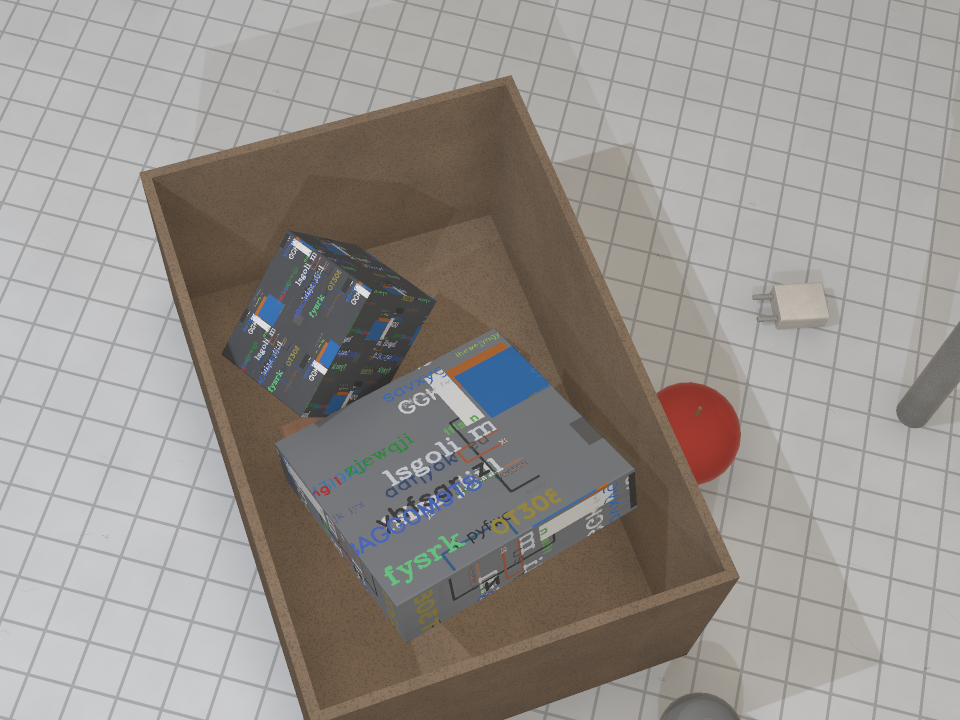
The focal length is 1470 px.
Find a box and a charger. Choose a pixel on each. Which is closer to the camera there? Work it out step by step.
Box: pixel (326, 325), depth ≈ 91.3 cm
Charger: pixel (796, 305), depth ≈ 111.9 cm
Compare the depths: 91.3 < 111.9
Answer: box
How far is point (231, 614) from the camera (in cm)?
100.6
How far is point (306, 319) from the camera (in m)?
0.92
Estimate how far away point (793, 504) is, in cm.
106.6
